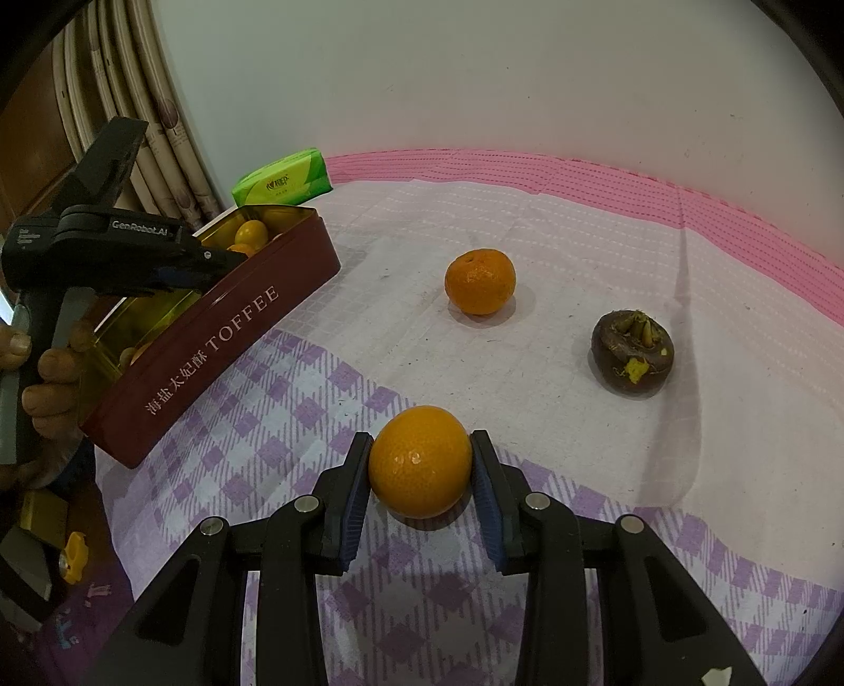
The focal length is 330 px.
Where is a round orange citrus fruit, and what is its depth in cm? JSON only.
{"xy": [420, 456], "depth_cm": 9.5}
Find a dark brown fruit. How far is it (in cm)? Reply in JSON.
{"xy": [631, 349], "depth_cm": 11.5}
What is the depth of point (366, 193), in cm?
34.1
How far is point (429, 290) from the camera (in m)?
0.20
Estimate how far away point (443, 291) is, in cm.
19.3
